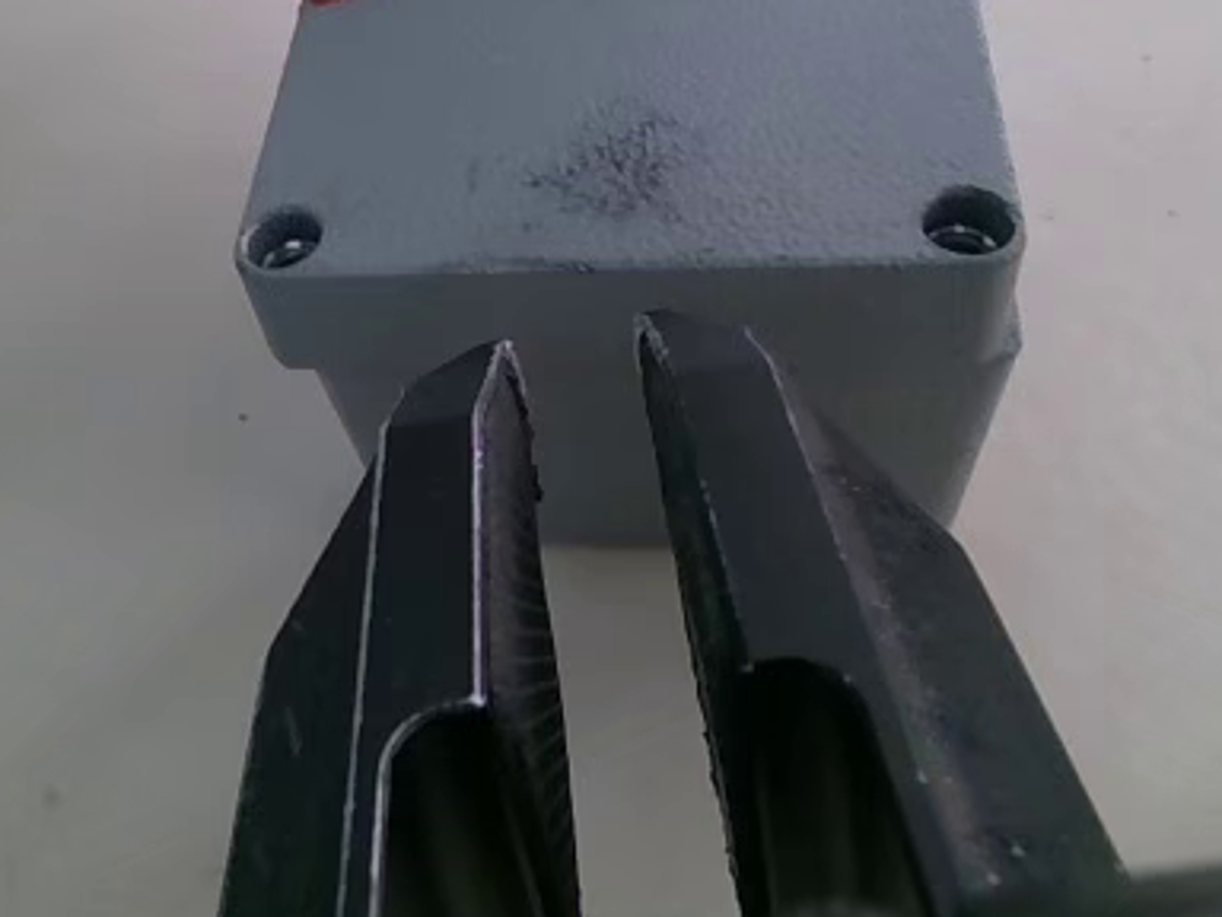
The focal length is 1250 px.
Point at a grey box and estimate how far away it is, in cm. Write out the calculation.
Location: (638, 52)
Edges: (254, 196), (1003, 139)
Size in the image = √((1003 - 254)² + (196 - 139)²) = 751 px
Physical size ≈ 6.5 cm
Distance from the camera = focal length · physical size / size in the image = 1250 · 6.5 / 751 = 10.8 cm
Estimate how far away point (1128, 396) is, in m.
0.149
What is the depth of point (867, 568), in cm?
6.8
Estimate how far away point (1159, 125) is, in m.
0.175
